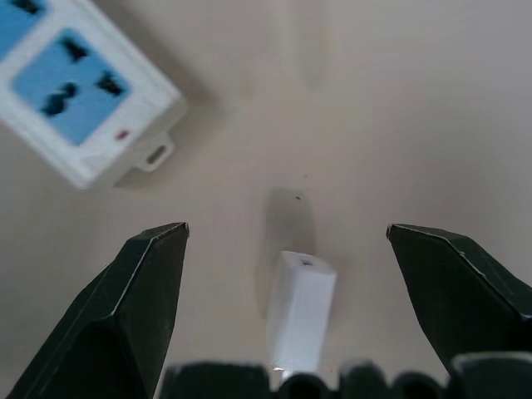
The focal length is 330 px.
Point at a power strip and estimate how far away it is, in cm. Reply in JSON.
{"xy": [84, 97], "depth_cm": 12.8}
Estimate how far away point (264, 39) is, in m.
0.168
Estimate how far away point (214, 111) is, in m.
0.167
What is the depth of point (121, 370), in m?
0.061
